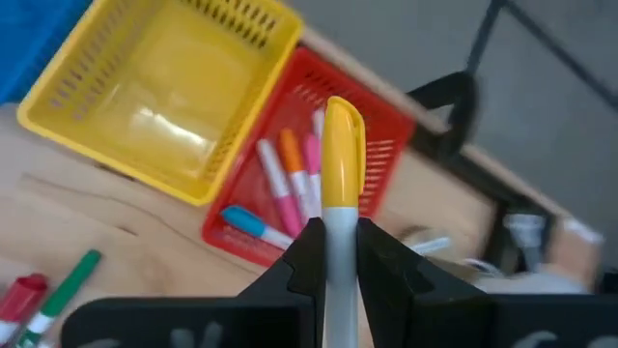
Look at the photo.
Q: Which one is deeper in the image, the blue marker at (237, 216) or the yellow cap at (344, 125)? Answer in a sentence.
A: Of the yellow cap at (344, 125) and the blue marker at (237, 216), the one sitting further away is the blue marker.
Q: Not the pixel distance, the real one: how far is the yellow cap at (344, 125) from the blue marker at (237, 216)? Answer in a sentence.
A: As the crow flies, the yellow cap at (344, 125) to the blue marker at (237, 216) is 166 mm.
